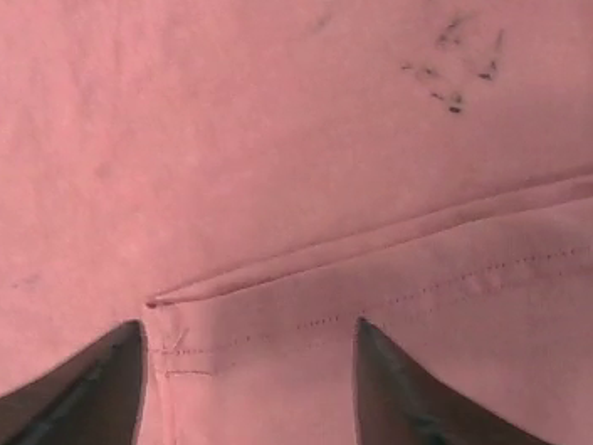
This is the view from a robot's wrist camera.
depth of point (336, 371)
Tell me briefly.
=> About 198mm.
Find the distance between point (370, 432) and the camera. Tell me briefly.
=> Depth: 125mm.
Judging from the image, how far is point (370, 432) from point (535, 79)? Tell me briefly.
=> ~121mm
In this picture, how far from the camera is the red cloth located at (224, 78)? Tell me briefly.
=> It's 194mm away.
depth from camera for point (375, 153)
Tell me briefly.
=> That's 196mm.
